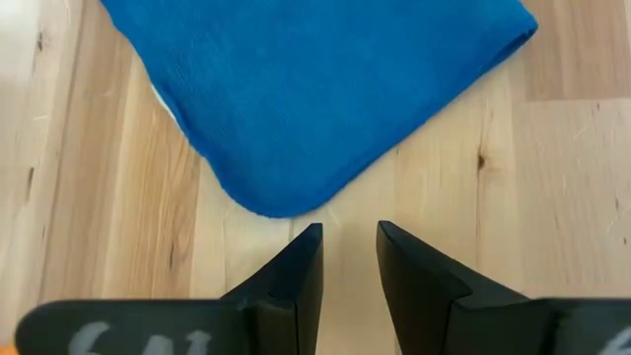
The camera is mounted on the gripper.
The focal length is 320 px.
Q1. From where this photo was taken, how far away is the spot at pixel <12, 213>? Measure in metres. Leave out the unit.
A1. 0.158

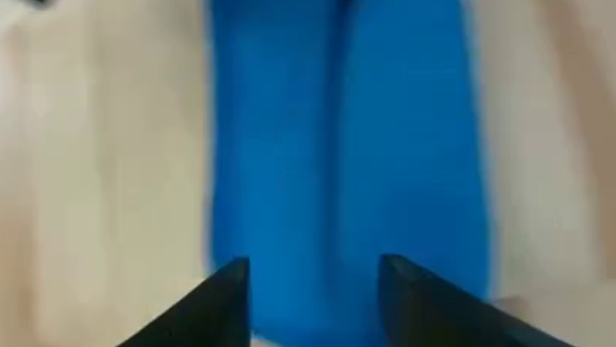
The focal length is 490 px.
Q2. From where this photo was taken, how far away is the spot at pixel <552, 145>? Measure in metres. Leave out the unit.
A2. 0.140

